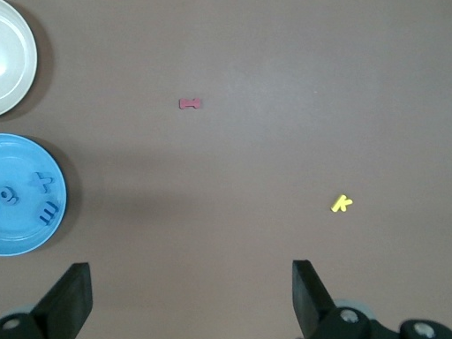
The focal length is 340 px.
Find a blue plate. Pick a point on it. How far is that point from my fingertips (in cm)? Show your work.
Where the fingertips would meet: at (193, 266), depth ≈ 16.4 cm
Blue plate: at (3, 188), depth ≈ 55.4 cm
Ahead = object depth - fingertip depth = 55.4 - 16.4 = 39.0 cm
Right of the fingertips ≈ -33.6 cm
Down from the fingertips ≈ 1.7 cm
Distance = sqrt(ahead^2 + right^2 + down^2) = sqrt(39.0^2 + (-33.6)^2 + 1.7^2) = 51.5 cm
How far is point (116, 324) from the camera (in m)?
0.584
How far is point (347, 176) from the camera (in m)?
0.582
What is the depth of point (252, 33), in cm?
56.2
